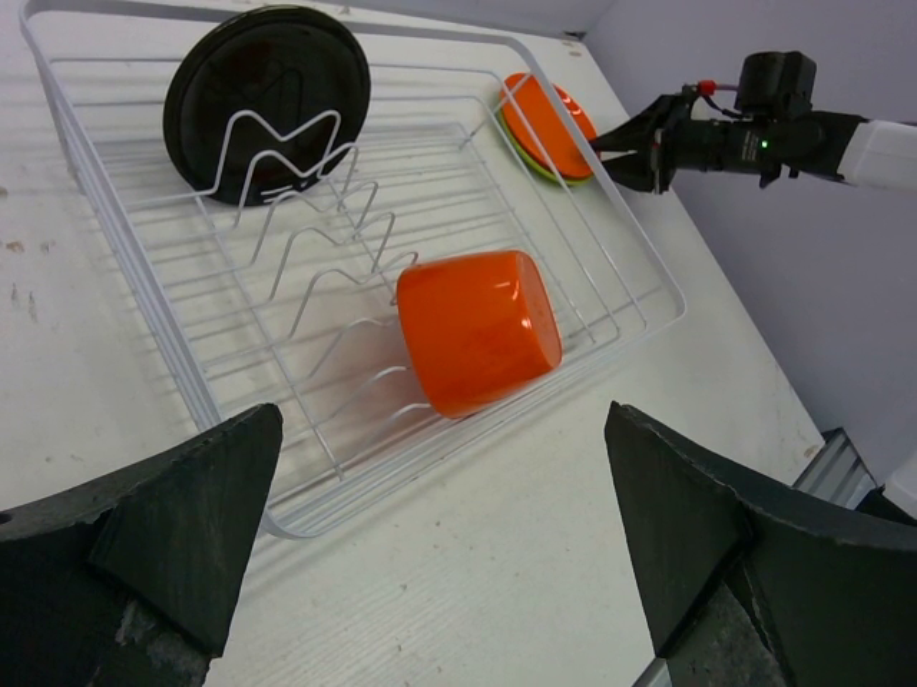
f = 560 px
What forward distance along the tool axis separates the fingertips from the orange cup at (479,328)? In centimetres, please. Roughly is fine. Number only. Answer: 16
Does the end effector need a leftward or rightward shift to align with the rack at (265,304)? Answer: left
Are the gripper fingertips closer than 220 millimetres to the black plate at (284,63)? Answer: nope
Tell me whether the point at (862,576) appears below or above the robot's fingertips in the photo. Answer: below
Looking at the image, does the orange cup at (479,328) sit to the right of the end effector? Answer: yep
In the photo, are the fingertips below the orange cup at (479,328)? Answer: yep
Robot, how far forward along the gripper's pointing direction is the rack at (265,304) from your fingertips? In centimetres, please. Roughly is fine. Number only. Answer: 21
